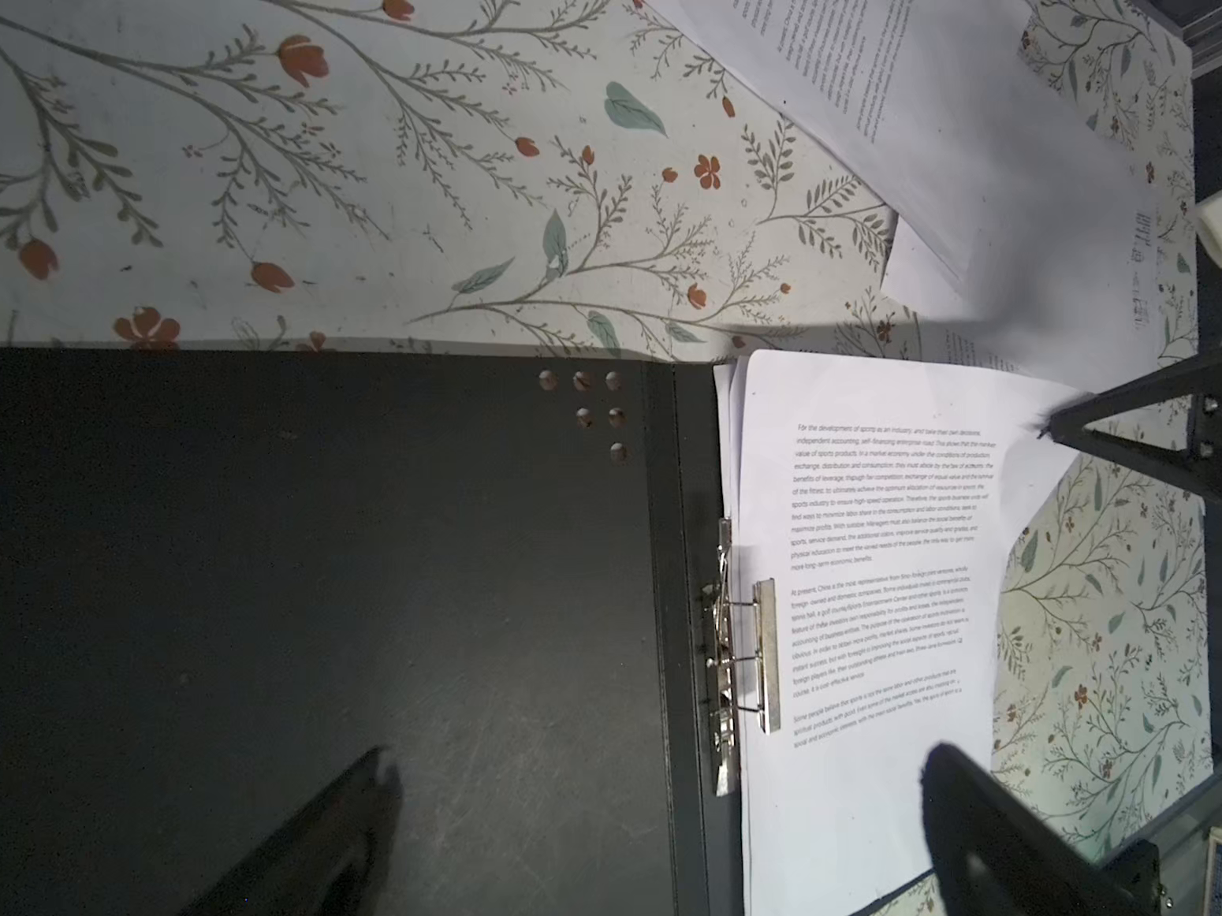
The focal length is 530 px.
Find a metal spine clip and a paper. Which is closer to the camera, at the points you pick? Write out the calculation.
Metal spine clip: pixel (724, 661), depth ≈ 26.4 cm
Paper: pixel (898, 471), depth ≈ 32.6 cm
Depths: 26.4 < 32.6
Closer: metal spine clip
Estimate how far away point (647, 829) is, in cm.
24.5
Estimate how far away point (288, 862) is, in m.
0.068
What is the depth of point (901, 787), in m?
0.327
